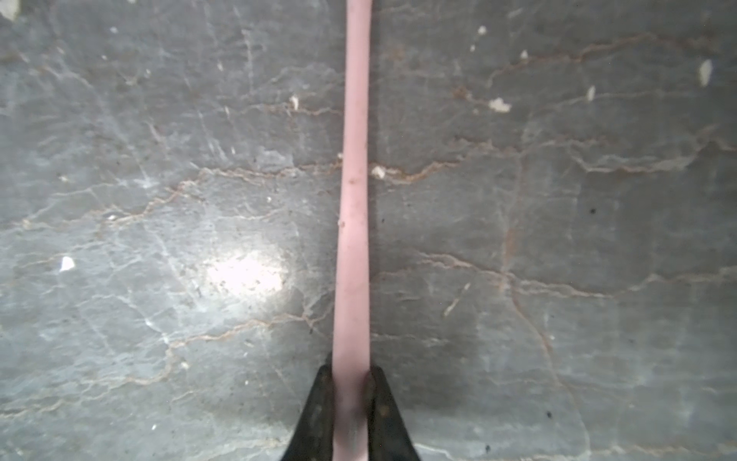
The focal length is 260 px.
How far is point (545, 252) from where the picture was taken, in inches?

The camera is 3.4 in from point (545, 252).

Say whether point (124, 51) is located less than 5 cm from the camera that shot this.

no

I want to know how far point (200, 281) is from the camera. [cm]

Depth: 8.9 cm.

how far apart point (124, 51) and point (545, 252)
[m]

0.143 m or so.

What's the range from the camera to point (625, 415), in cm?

Somewhere near 9.9 cm.

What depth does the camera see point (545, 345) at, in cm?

Point (545, 345) sits about 9.4 cm away.

